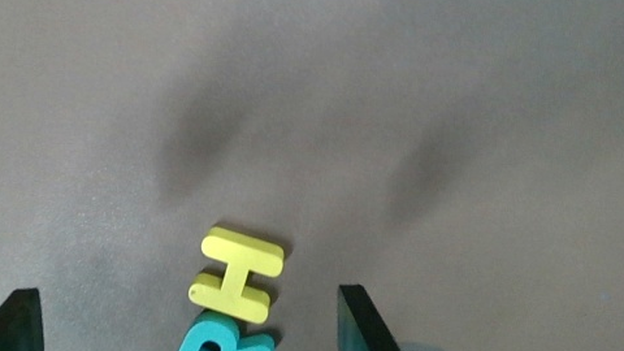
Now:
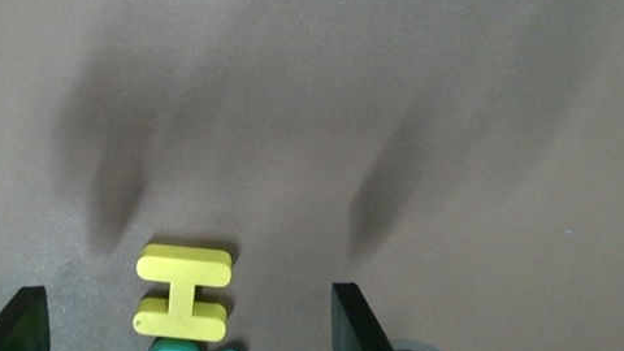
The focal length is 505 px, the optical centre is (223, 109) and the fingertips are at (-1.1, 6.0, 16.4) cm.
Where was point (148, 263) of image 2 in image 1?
[212, 242]
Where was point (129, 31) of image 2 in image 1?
[235, 41]
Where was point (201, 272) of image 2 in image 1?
[256, 260]
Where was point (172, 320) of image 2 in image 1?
[222, 296]
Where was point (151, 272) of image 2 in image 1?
[213, 250]
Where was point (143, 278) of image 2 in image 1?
[205, 255]
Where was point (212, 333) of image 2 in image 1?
[255, 315]
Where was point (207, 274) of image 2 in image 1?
[261, 263]
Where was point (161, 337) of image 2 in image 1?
[209, 309]
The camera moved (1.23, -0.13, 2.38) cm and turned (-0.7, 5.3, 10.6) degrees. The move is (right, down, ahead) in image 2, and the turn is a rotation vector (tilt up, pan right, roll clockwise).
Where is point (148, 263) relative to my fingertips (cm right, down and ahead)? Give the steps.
Match in image 1: (212, 242)
Lens distortion: small
With the camera's turn undone = (212, 242) rotated by (0.7, -5.3, -10.6) degrees = (190, 240)
Shift in x = 190 − 148 = 42 px
Pixels from centre = 190 − 223 = -33 px
Depth = (focal length × move right − pixels from centre × move ahead) ÷ shift = (505 × 1.23 − (-33) × 2.38) ÷ 42 = (621.15 − (-78.54)) ÷ 42 = 699.69 ÷ 42 = 16.7 cm
Right of the camera = (x − centre x) × depth ÷ focal length = (148 − 223) × 16.7 ÷ 505 = -2.5 cm
Down from the camera = (y − centre y) × depth ÷ focal length = (263 − 109) × 16.7 ÷ 505 = 5.1 cm
Offset = (right, down, depth) − fingertips = (-2.5, 5.1, 16.7) − (-1.1, 6.0, 16.4) = (-1.4, -0.9, 0.3) cm
Would closing now pinch that exact spot? yes
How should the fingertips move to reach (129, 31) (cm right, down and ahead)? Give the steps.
Match in image 1: (235, 41)
Lens distortion: small
With the camera's turn undone = (235, 41) rotated by (0.7, -5.3, -10.6) degrees = (175, 38)
Shift in x = 175 − 129 = 46 px
Pixels from centre = 175 − 223 = -48 px
Depth = (focal length × move right − pixels from centre × move ahead) ÷ shift = (505 × 1.23 − (-48) × 2.38) ÷ 46 = (621.15 − (-114.24)) ÷ 46 = 735.39 ÷ 46 = 16.0 cm
Right of the camera = (x − centre x) × depth ÷ focal length = (129 − 223) × 16.0 ÷ 505 = -3.0 cm
Down from the camera = (y − centre y) × depth ÷ focal length = (31 − 109) × 16.0 ÷ 505 = -2.5 cm
Offset = (right, down, depth) − fingertips = (-3.0, -2.5, 16.0) − (-1.1, 6.0, 16.4) = (-1.9, -8.5, -0.4) cm
Would closing now pinch that exact spot? no
